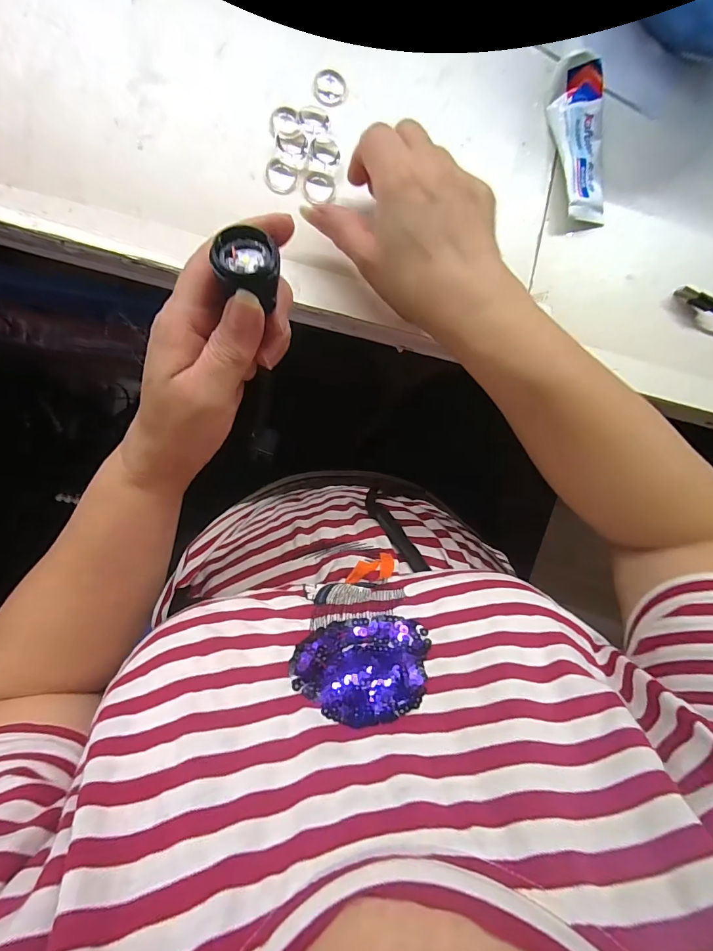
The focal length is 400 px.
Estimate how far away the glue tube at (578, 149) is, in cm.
29.3
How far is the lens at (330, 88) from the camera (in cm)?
27.3
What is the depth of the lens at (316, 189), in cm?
27.4
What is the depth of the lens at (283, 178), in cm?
26.9
